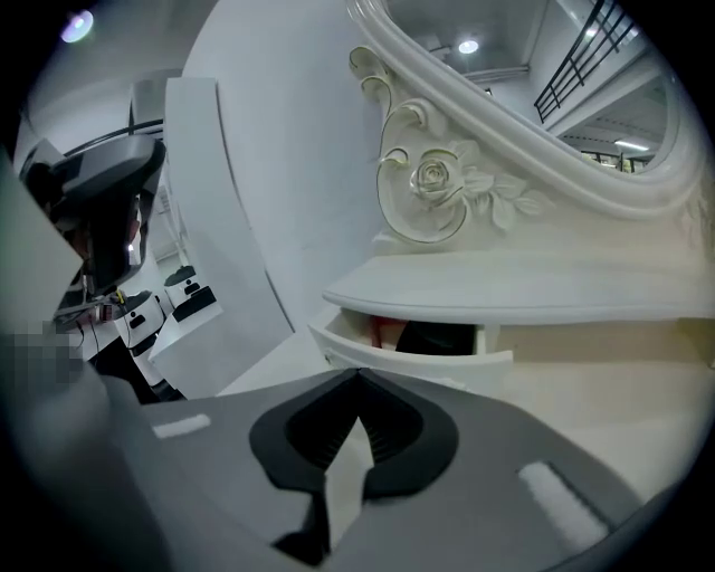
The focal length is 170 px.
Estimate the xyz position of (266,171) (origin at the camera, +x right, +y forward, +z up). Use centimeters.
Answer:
(-27.9, 41.9, 34.7)

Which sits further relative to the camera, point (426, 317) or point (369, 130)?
point (369, 130)

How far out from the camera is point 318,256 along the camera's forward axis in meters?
0.446

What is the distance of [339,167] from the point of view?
0.290 metres

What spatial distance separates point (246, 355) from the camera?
642 millimetres

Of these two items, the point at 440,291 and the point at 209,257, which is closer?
the point at 440,291

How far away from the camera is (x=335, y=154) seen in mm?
280

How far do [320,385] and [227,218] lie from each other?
0.762 meters

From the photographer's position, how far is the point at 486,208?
6.16 inches

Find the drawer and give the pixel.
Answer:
[413, 360]

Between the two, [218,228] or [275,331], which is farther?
[275,331]

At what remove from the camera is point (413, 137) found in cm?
16.1

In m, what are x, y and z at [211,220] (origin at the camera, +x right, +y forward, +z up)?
(-0.563, 0.505, 0.250)

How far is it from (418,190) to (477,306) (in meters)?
0.150

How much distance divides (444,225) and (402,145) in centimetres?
11.5

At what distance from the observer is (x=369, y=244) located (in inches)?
13.09

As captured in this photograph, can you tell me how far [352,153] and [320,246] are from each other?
0.232m

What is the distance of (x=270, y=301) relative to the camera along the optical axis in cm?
73.0
